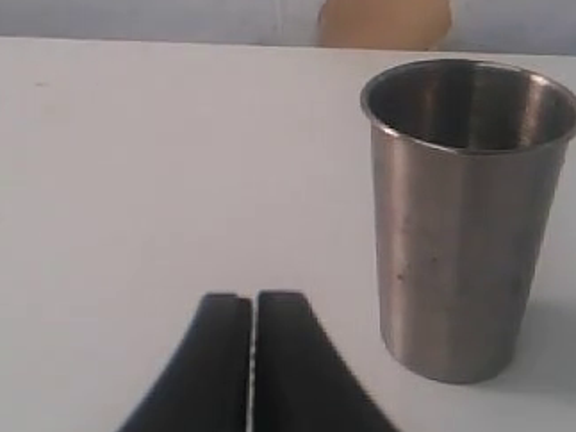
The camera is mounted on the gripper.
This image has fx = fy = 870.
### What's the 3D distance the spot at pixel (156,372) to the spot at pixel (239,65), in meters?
approx. 0.351 meters

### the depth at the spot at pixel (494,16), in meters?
approx. 0.740 meters

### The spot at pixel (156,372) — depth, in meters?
approx. 0.400 meters

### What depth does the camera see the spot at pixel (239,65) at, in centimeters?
approx. 69.5 centimeters

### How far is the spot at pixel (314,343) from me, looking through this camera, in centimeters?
approx. 10.0 centimeters

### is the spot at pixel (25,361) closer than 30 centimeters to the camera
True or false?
false

